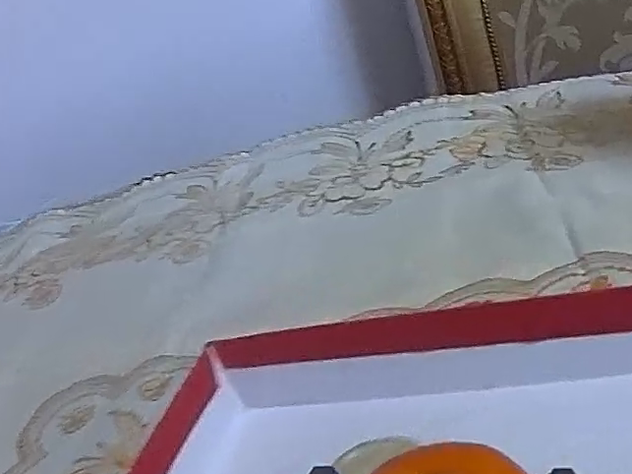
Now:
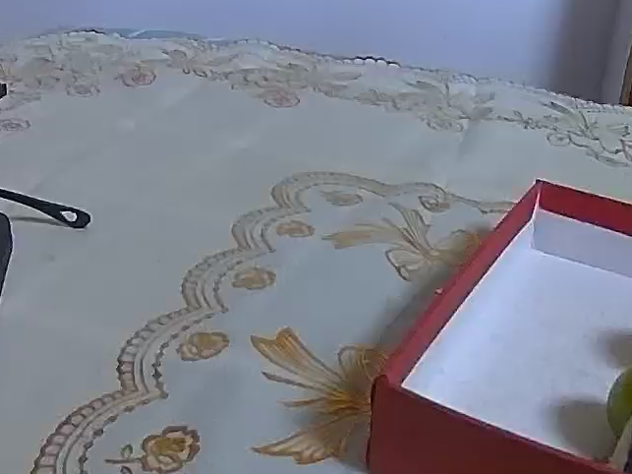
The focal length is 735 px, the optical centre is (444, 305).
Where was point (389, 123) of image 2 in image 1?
[140, 276]
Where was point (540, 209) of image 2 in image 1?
[225, 370]
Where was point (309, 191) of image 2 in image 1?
[50, 423]
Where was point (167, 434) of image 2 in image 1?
out of view
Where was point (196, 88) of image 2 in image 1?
out of view
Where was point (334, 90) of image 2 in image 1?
[101, 251]
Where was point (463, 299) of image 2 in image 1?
out of view
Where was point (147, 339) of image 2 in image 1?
out of view
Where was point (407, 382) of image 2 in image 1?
out of view
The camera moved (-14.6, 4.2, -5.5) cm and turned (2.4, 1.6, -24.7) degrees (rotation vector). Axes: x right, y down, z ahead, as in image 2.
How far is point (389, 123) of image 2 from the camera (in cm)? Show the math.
Match in image 1: (140, 276)
Lens distortion: too large to triangulate
Depth by eye: about 49.3 cm
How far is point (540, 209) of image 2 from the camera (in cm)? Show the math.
Match in image 1: (225, 370)
Lens distortion: too large to triangulate
Depth by eye: about 34.3 cm
